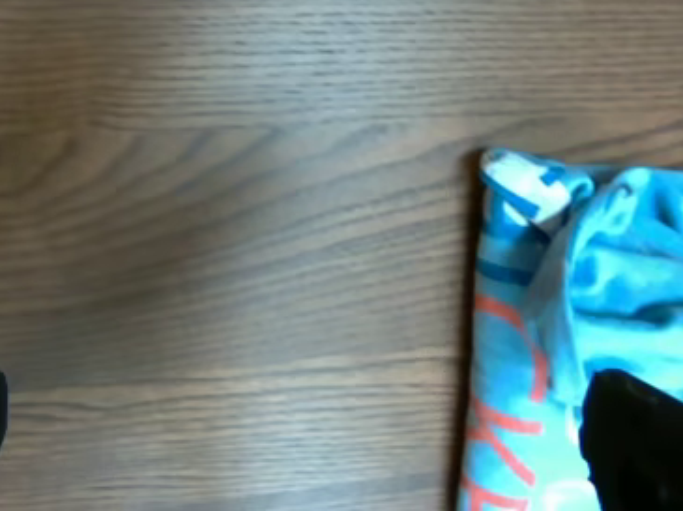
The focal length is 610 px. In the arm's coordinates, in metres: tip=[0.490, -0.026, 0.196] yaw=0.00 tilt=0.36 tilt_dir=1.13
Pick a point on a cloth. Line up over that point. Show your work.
Cloth: pixel (663, 274)
Where the gripper would land: (229, 192)
Error right in the picture ≈ 0.193 m
Error up in the picture ≈ -0.033 m
Picture right, in the arm's axes = (cos(yaw), sin(yaw)) = (cos(0.00), sin(0.00)) = (1.000, 0.000)
Picture up, in the arm's axes = (-sin(yaw), cos(yaw)) = (0.000, 1.000)
Move = error right · picture right + error up · picture up = 0.193 · (1.000, 0.000) + (-0.033) · (0.000, 1.000) = (0.193, -0.033) m
Goal = tip + move = (0.490, -0.026) + (0.193, -0.033) = (0.683, -0.059) m
Length of the move = √(0.193² + (-0.033)²) = 0.196 m
Lined up before moving (within 0.02 m)? 0.196 ≥ 0.02, so no
